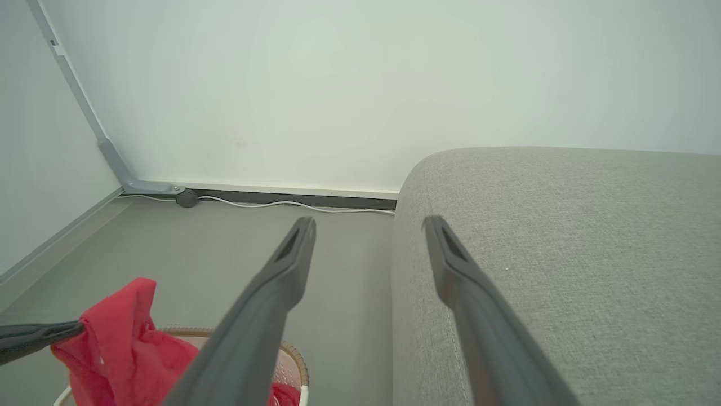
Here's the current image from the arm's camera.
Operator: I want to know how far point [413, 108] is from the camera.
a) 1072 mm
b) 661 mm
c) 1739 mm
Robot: b) 661 mm
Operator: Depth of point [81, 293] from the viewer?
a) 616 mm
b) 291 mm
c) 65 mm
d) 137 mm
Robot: a) 616 mm
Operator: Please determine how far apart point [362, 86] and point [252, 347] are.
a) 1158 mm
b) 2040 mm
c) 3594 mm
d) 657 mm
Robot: d) 657 mm
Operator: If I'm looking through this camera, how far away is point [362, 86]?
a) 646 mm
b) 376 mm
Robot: a) 646 mm
